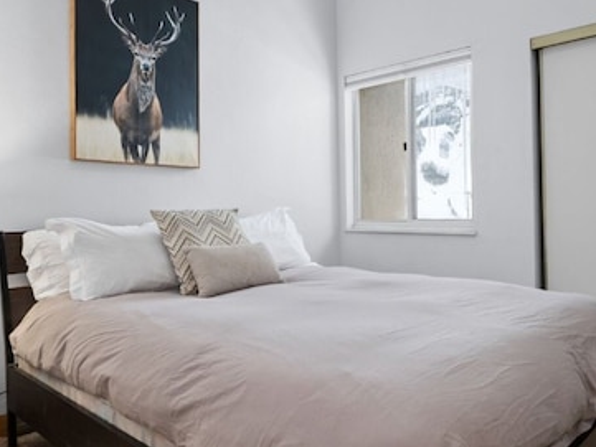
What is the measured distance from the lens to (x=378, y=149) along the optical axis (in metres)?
4.21

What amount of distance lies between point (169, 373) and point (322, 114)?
3006 millimetres

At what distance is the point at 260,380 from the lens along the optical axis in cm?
124

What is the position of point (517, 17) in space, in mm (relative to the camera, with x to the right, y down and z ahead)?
(1322, -1242, 3250)

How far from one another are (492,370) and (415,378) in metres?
0.22

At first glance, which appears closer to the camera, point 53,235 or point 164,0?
point 53,235

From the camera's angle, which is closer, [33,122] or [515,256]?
[33,122]

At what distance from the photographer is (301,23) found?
13.0 ft

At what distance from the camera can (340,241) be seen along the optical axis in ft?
14.1

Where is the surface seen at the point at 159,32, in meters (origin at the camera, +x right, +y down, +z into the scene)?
(-0.79, -1.09, 3.07)

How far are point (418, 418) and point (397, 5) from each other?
11.3ft

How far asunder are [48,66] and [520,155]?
2.66m

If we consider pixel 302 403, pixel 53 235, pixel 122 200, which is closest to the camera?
pixel 302 403

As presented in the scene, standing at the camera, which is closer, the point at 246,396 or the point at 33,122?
the point at 246,396

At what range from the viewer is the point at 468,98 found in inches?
142

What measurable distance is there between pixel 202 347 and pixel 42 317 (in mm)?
1037

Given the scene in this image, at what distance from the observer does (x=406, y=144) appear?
3997 millimetres

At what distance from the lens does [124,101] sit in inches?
115

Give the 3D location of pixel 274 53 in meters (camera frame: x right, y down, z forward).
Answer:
(-0.16, -1.19, 3.77)

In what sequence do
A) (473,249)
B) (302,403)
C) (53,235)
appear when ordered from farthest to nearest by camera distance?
(473,249) → (53,235) → (302,403)

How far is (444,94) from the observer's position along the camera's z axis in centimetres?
376

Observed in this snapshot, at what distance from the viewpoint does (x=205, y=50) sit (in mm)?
3337

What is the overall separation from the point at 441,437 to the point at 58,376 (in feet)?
4.90
